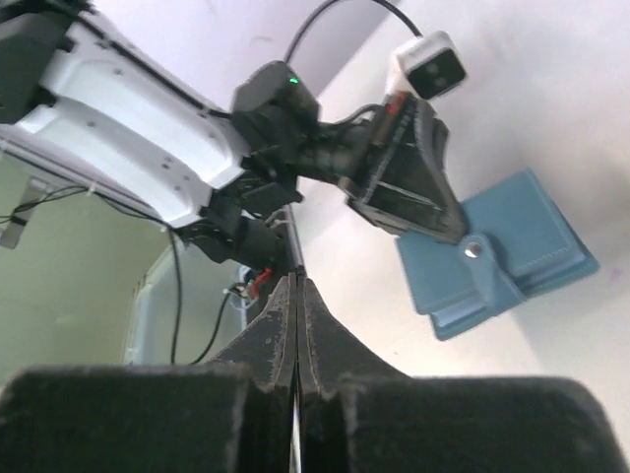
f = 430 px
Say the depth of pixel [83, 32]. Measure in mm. It's about 317 mm away.
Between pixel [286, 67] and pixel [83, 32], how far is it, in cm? It comes to 16 cm.
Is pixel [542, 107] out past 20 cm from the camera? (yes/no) yes
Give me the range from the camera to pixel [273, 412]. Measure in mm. Looks like 44 mm.
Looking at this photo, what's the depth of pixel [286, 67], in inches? That's 14 in.
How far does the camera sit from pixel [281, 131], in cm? I'd estimate 36 cm.
